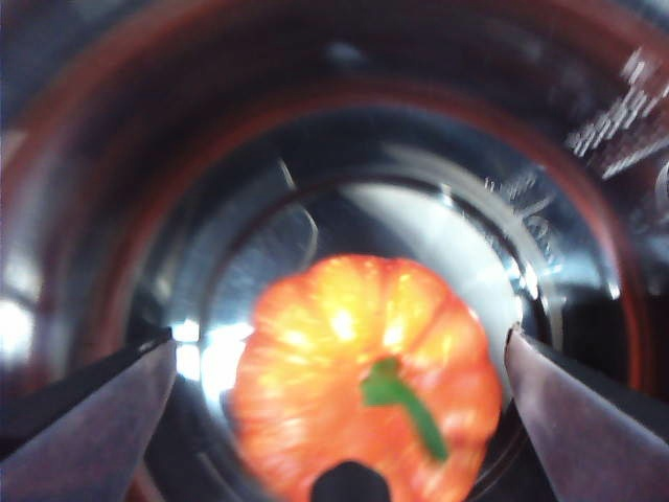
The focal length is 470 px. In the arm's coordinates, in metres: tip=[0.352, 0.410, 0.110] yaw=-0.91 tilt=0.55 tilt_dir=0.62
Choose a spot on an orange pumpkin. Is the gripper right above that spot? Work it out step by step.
Orange pumpkin: pixel (365, 377)
Spot straight below the gripper: (342, 340)
Gap right in the image: about 0.005 m
Gap up in the image: about -0.009 m
Image right, in the arm's axes = (cos(yaw), sin(yaw)) = (cos(-0.91), sin(-0.91)) = (0.614, -0.790)
Image up, in the arm's axes = (-sin(yaw), cos(yaw)) = (0.790, 0.614)
Move = gap right * image right + gap up * image up = 0.005 * (0.614, -0.790) + (-0.009) * (0.790, 0.614) = (-0.004, -0.009) m
New position = tip + move = (0.352, 0.410) + (-0.004, -0.009) = (0.348, 0.401) m
Length of the move = sqrt((-0.004)^2 + (-0.009)^2) = 0.010 m
Lined up (within 0.02 m)? 0.010 < 0.02, so yes
